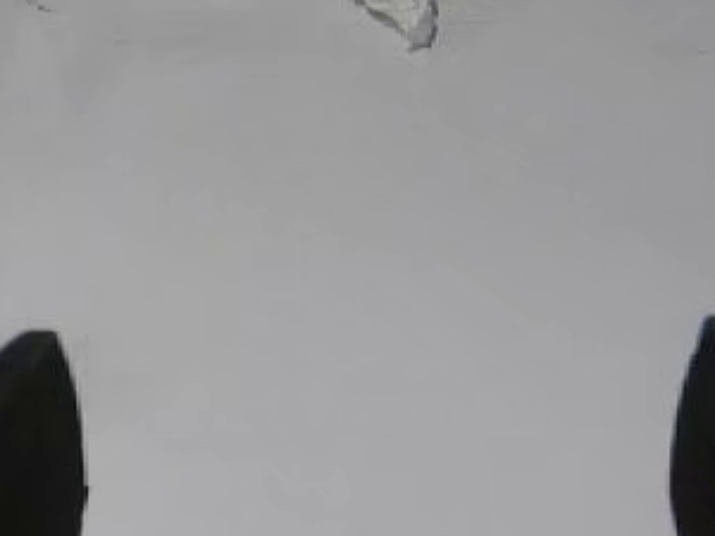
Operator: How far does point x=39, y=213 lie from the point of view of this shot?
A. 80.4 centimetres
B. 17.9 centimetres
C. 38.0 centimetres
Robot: C
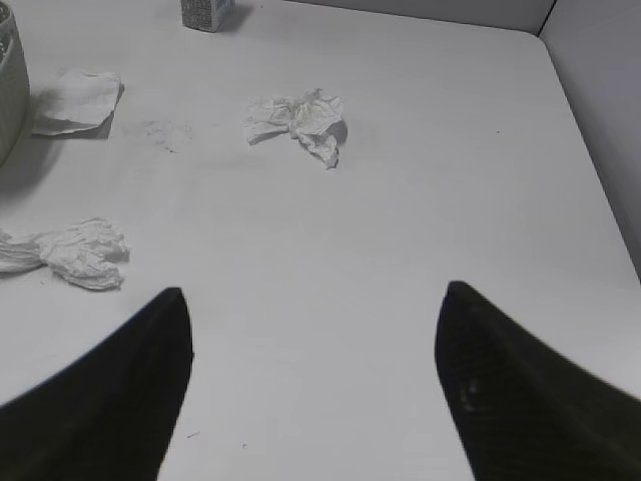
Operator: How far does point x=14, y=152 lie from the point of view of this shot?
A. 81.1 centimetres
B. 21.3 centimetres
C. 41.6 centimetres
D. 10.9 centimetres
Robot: C
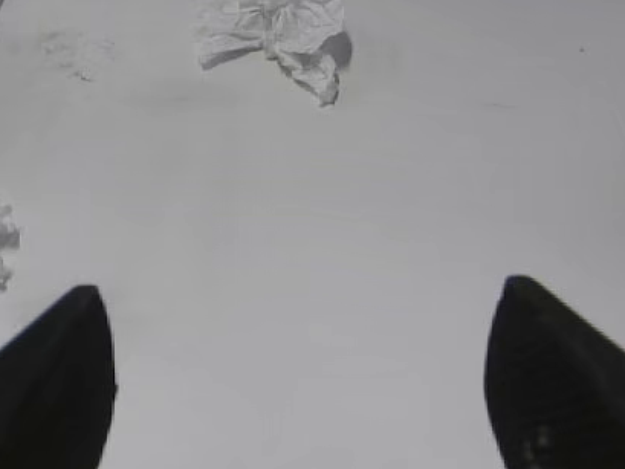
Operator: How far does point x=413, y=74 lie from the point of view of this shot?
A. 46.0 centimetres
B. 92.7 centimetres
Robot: A
